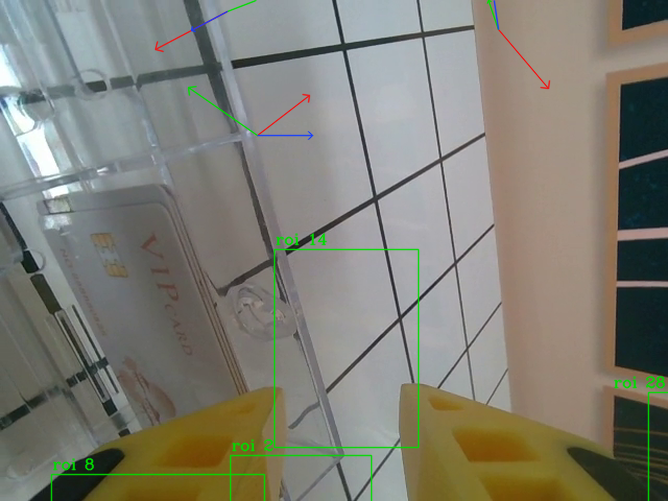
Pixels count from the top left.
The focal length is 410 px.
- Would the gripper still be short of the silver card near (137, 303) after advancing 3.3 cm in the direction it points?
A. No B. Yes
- A
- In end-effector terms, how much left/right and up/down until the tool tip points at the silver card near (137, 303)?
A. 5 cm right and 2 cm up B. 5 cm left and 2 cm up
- B
